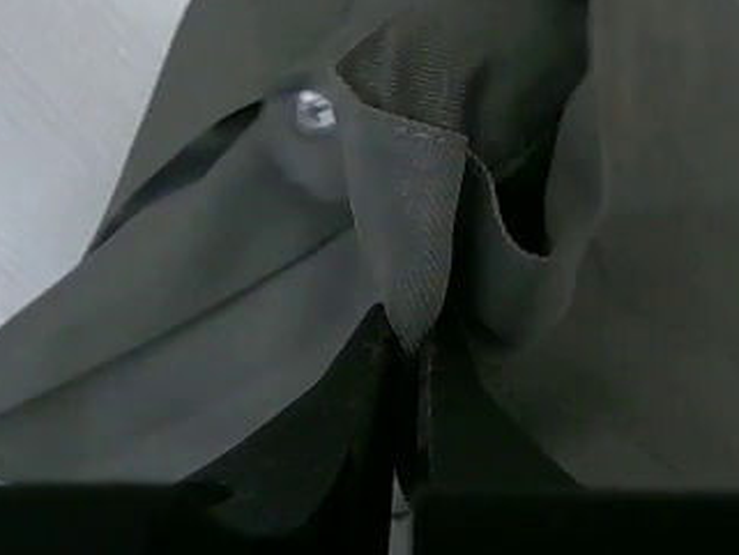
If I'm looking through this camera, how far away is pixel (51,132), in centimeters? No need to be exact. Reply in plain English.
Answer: In this image, the depth of pixel (51,132) is roughly 33 centimeters.
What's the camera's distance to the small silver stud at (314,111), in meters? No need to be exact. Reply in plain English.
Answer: From the lens, the small silver stud at (314,111) is about 0.25 meters away.
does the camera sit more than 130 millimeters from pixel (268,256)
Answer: Yes
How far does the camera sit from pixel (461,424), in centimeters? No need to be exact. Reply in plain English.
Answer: Pixel (461,424) appears at a camera distance of 9 centimeters.
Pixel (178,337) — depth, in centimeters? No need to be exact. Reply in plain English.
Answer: Along the camera's viewing axis, pixel (178,337) is 28 centimeters out.
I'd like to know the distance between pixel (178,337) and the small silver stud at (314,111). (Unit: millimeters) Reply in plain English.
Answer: In the real scene, pixel (178,337) and the small silver stud at (314,111) are separated by 81 millimeters, point to point.
